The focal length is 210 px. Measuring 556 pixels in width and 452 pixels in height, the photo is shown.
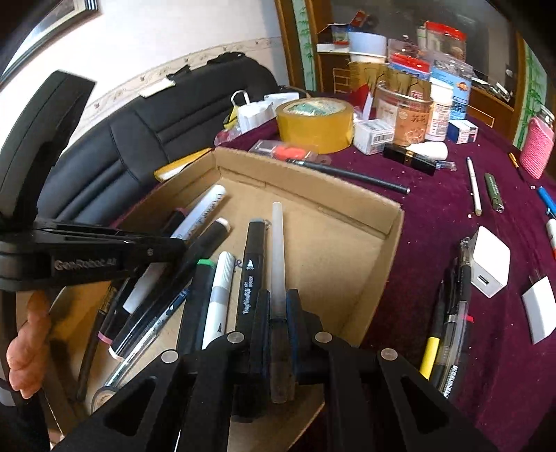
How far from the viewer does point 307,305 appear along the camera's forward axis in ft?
0.449

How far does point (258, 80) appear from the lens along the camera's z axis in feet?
3.457

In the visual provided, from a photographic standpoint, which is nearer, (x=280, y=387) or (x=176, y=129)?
(x=280, y=387)

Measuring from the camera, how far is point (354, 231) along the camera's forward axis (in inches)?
6.64

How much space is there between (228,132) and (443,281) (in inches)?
39.72

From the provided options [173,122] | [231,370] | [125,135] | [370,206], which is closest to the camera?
[231,370]

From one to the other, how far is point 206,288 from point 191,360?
0.076 meters

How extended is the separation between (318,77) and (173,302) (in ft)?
5.165

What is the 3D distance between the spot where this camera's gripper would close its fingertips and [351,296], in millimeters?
52

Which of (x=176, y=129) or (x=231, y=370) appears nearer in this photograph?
(x=231, y=370)

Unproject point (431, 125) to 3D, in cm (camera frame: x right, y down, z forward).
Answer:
(24.9, -18.0, 23.3)

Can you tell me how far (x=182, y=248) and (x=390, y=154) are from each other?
0.846 ft

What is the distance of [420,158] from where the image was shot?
0.204 meters

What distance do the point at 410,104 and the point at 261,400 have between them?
1.081 ft

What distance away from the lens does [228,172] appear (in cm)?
23.3

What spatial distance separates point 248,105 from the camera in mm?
781

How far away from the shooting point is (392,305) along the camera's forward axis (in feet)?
0.423

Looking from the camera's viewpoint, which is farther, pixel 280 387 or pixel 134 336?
pixel 134 336

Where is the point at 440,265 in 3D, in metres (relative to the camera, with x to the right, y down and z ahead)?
(0.139, 0.021, 0.138)

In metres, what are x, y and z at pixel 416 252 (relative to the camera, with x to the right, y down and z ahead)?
(0.119, 0.011, 0.150)

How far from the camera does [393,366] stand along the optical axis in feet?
0.181

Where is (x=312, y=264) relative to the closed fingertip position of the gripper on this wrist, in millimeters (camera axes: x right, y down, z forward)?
(27, -18, 26)

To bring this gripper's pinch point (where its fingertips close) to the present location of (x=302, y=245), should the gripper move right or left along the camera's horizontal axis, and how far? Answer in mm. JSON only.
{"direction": "right", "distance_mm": 20}

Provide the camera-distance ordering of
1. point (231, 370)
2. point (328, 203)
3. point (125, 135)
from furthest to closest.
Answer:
point (125, 135), point (328, 203), point (231, 370)

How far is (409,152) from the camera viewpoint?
213 millimetres

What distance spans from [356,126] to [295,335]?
0.262m

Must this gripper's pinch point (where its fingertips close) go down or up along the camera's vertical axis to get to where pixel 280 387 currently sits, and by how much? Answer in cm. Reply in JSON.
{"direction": "down", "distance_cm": 3.5}
